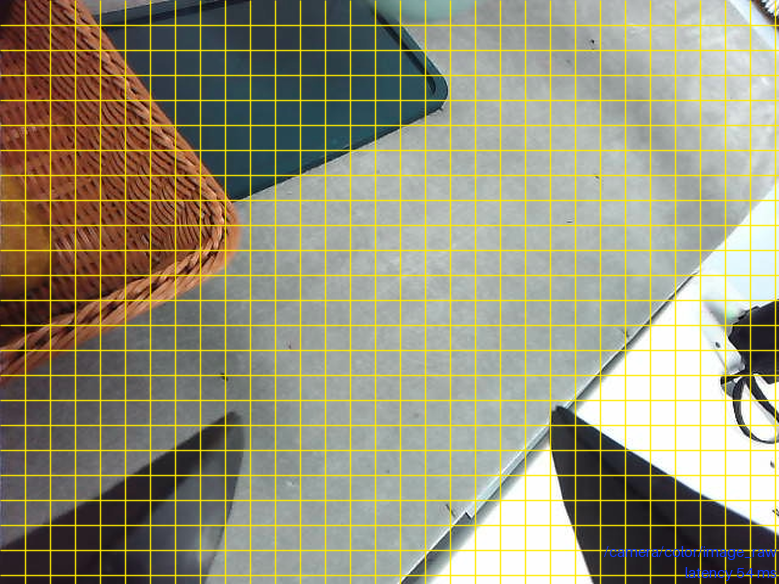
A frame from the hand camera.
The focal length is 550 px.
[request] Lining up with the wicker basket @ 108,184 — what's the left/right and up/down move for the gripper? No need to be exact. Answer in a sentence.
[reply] The horizontal and vertical correction to target the wicker basket @ 108,184 is 173 millimeters left and 16 millimeters up.
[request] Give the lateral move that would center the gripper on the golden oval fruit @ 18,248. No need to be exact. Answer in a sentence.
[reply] The arm's lateral step to align the jaws with the golden oval fruit @ 18,248 is 178 millimeters left.
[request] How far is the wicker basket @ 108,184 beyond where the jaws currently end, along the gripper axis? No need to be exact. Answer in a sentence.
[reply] For the fingertips to be even with the wicker basket @ 108,184, the arm must advance 226 millimeters.
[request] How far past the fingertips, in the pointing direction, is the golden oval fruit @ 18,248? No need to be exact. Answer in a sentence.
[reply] The forward offset of the golden oval fruit @ 18,248 from the gripper's fingertips along the approach axis is 144 millimeters.
